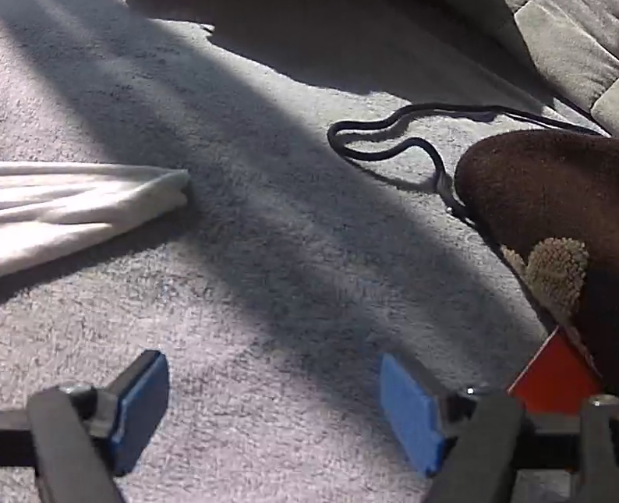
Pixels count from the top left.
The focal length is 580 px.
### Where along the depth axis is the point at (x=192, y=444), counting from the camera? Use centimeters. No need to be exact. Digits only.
20

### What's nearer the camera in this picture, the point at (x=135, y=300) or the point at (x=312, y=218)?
point at (x=135, y=300)

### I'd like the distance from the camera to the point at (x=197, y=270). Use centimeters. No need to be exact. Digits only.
27

